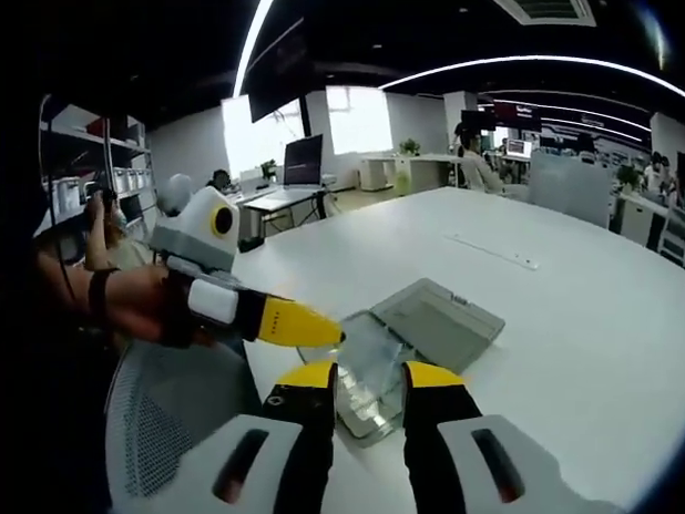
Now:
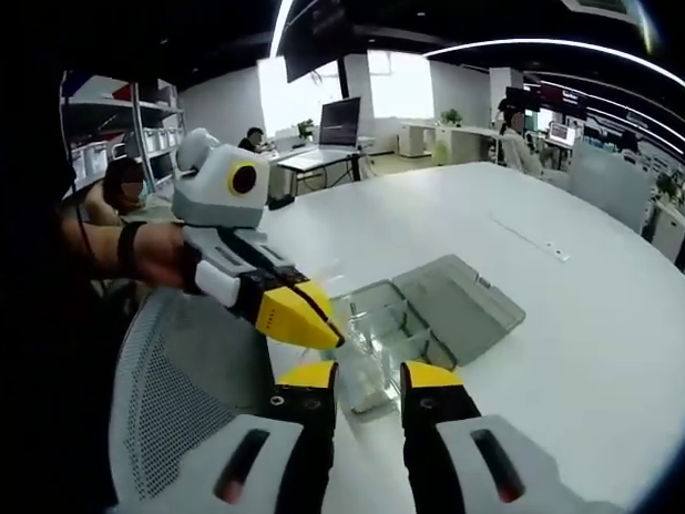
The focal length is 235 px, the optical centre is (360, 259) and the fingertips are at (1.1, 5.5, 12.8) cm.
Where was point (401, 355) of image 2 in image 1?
[389, 378]
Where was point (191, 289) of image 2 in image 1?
[170, 337]
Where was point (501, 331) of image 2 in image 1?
[484, 342]
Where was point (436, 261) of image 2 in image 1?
[410, 287]
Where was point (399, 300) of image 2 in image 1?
[380, 327]
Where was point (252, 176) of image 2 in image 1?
[228, 218]
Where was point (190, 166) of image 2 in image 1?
[170, 208]
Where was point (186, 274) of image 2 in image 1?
[167, 317]
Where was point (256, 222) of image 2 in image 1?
[230, 264]
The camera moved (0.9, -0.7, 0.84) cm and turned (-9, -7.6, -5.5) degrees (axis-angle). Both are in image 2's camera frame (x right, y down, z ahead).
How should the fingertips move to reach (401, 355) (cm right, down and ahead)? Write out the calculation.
Match in image 1: (389, 378)
Lens distortion: too large to triangulate
Estimated depth ≈ 24.7 cm
Right of the camera ≈ 4.6 cm
Down from the camera ≈ 10.8 cm
Offset = (right, down, depth) - fingertips = (4.6, 10.8, 24.7) - (1.1, 5.5, 12.8) = (3.5, 5.3, 11.9) cm
If I closed now, would that point be between the fingertips? no
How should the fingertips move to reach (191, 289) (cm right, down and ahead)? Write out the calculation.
Match in image 1: (170, 337)
Lens distortion: too large to triangulate
Estimated depth ≈ 16.4 cm
Right of the camera ≈ -14.8 cm
Down from the camera ≈ 2.6 cm
Offset = (right, down, depth) - fingertips = (-14.8, 2.6, 16.4) - (1.1, 5.5, 12.8) = (-15.9, -2.9, 3.6) cm
If I closed now, would that point be between the fingertips? no
